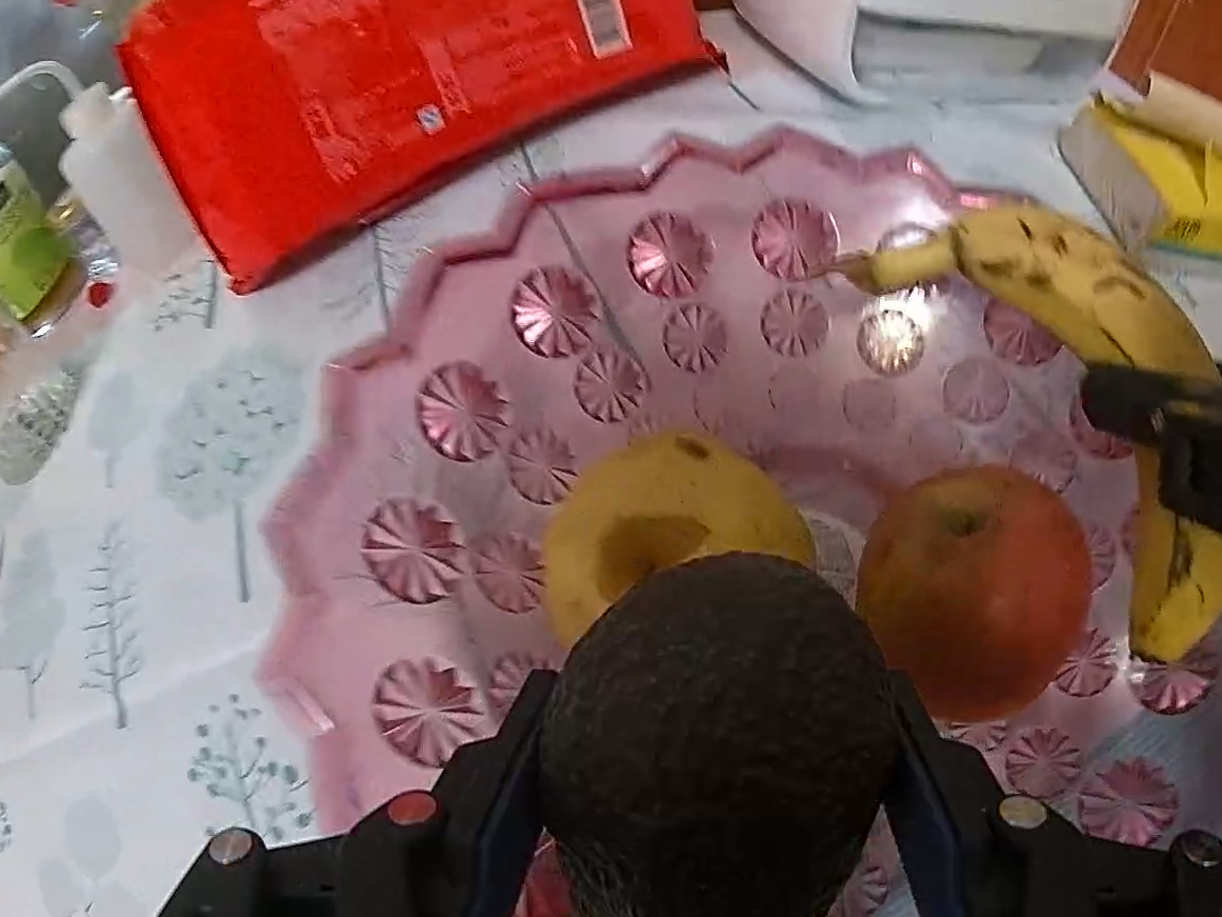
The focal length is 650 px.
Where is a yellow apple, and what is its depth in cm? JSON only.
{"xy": [647, 515], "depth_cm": 14.6}
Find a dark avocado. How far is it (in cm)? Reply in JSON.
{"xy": [712, 778], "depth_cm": 7.6}
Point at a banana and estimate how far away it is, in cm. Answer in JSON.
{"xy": [1080, 304], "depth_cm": 14.7}
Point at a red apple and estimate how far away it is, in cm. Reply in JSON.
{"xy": [975, 589], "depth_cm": 14.3}
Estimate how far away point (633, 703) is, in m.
0.081
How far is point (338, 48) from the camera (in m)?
0.186
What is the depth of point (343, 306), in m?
0.246
